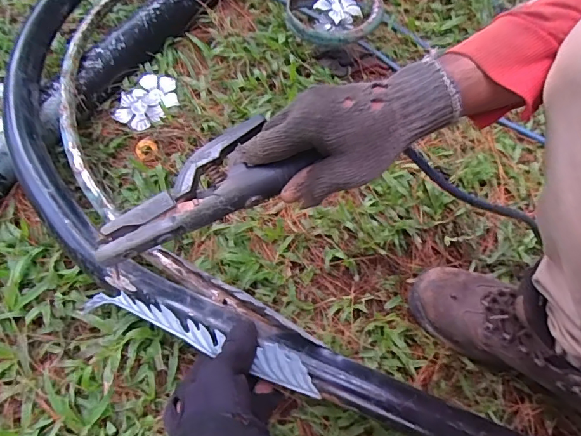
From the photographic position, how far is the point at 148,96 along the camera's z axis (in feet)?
2.427

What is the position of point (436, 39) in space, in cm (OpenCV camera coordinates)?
(30.9, -37.6, 92.0)

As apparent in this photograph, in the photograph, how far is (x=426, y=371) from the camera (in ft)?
1.758

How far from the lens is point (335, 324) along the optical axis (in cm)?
56.4

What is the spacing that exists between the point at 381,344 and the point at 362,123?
313mm

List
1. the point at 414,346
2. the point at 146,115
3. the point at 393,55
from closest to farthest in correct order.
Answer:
1. the point at 414,346
2. the point at 146,115
3. the point at 393,55

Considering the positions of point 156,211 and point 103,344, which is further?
point 103,344

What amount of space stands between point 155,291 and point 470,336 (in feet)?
1.219

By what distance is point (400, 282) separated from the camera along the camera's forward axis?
0.606m

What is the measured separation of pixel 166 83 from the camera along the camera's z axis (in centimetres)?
75.0

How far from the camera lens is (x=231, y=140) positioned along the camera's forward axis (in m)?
0.405

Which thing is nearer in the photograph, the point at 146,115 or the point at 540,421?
the point at 540,421

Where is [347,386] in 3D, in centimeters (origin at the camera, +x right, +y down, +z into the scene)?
(5.5, 16.3, 42.5)

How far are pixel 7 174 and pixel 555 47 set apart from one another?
65.9 centimetres

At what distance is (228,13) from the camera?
34.10 inches

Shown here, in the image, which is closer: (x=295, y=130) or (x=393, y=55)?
(x=295, y=130)

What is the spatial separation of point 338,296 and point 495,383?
0.219 metres

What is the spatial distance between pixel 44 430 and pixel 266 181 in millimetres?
358

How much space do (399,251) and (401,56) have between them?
45.4 centimetres

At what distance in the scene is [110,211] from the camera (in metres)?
0.516

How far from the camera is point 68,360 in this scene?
50.3 cm

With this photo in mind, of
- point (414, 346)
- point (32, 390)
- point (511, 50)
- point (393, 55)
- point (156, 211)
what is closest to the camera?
point (511, 50)

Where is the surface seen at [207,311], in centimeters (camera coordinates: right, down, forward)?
(-8.5, 9.6, 44.5)
